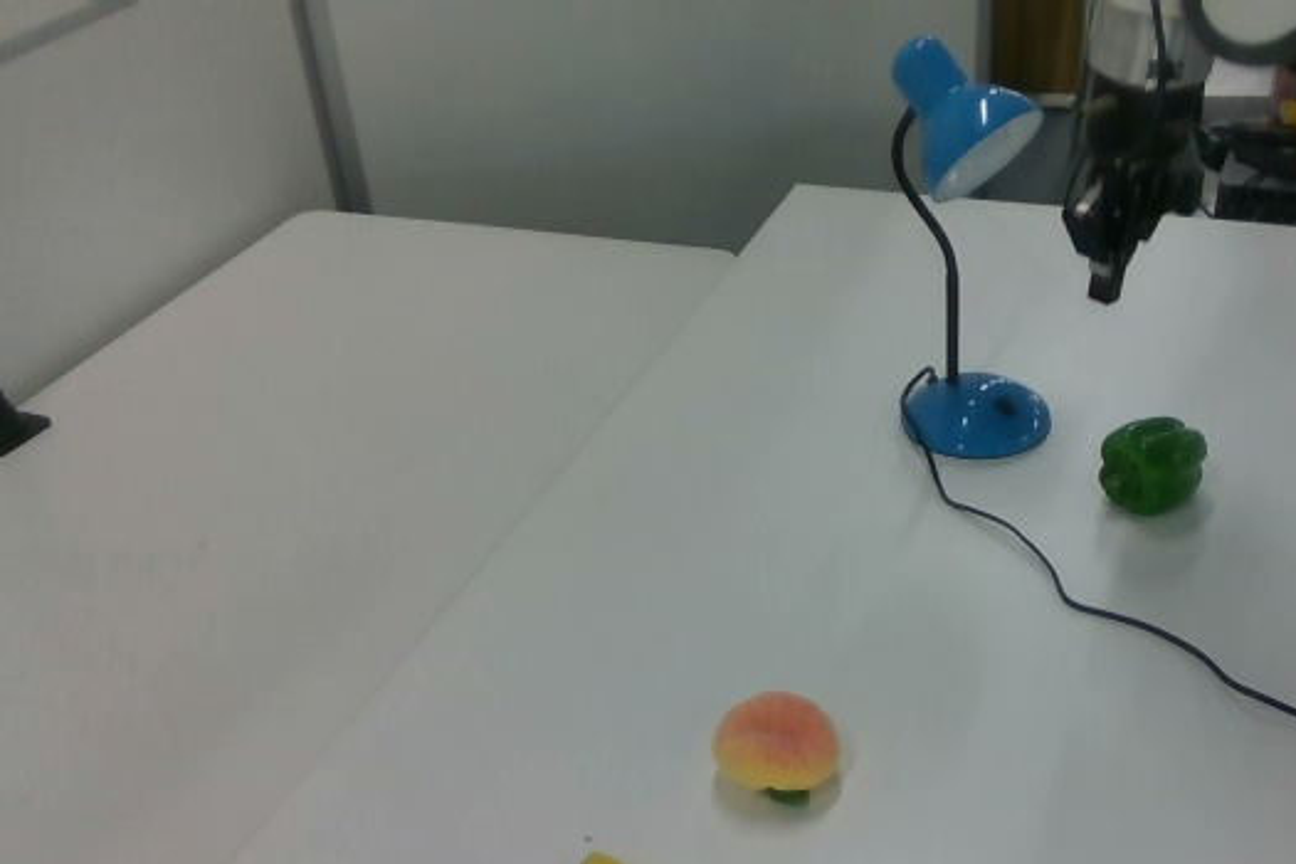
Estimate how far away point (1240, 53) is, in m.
0.922
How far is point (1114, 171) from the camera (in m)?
1.088
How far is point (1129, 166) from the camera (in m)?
1.096
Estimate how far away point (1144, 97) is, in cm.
105.9
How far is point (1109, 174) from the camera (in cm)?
109.0
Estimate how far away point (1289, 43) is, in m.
0.905
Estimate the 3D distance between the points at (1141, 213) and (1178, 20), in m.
0.159
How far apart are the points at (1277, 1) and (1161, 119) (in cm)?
17.7
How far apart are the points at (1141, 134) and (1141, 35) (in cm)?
7.1
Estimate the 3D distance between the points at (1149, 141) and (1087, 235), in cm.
7.8
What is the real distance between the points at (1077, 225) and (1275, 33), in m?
0.230
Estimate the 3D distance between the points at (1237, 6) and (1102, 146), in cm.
19.6
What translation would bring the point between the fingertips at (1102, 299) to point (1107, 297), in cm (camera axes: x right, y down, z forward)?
0.1, 0.0, -1.1
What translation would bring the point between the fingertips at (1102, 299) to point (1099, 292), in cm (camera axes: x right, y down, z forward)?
-0.5, -0.2, -1.7
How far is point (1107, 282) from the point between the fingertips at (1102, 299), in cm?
2.4
